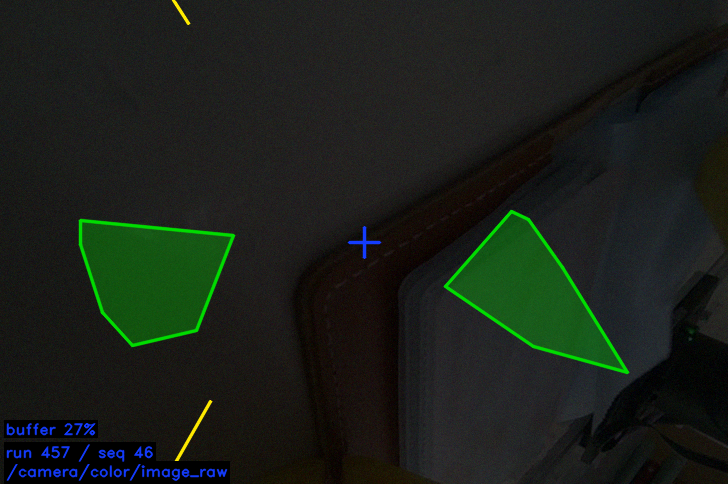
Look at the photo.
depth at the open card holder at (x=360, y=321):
2.9 in.
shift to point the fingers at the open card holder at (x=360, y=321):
0.2 in to the right, 1.4 in up.
